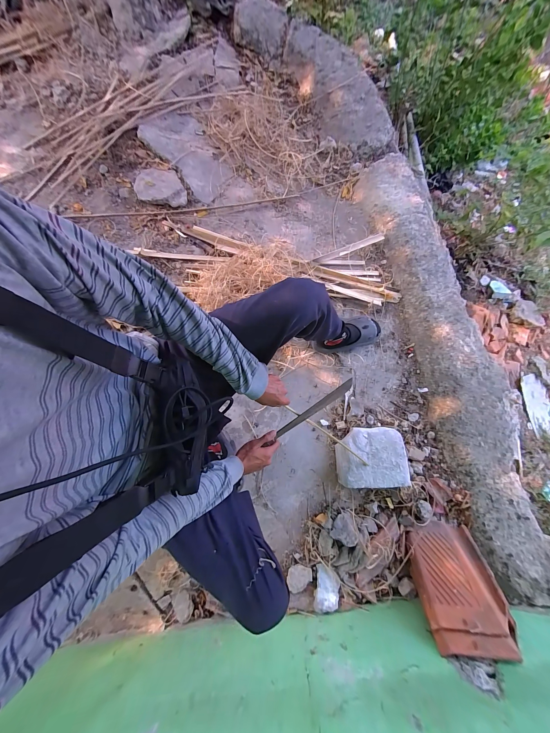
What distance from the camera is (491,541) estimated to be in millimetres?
828

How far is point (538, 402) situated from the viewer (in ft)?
4.887

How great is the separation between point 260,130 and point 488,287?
1.707m

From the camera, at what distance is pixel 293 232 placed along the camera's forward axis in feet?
3.748

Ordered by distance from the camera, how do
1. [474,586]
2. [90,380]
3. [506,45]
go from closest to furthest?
[90,380]
[474,586]
[506,45]

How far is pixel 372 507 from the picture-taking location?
0.878 metres

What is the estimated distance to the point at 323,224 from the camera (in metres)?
1.145

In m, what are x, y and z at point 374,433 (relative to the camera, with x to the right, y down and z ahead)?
(0.356, 0.240, 0.857)

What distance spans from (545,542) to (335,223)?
4.788 ft

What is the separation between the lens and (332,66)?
1236mm

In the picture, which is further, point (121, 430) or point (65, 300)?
point (121, 430)

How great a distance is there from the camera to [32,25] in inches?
51.68

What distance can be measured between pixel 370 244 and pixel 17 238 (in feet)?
3.903

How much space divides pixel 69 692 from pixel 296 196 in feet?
5.976

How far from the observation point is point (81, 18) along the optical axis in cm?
129.8

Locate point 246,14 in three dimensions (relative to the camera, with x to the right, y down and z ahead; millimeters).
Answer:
(-153, -1896, 1295)

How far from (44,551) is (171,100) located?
5.863 ft

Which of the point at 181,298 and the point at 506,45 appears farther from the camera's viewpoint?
the point at 506,45

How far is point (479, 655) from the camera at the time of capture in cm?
59.0

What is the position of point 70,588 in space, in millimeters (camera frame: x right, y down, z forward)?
(-226, 245, 265)

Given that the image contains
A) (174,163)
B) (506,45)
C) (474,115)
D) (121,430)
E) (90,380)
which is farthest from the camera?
(474,115)

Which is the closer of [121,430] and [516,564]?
[121,430]

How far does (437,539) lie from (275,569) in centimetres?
64.1
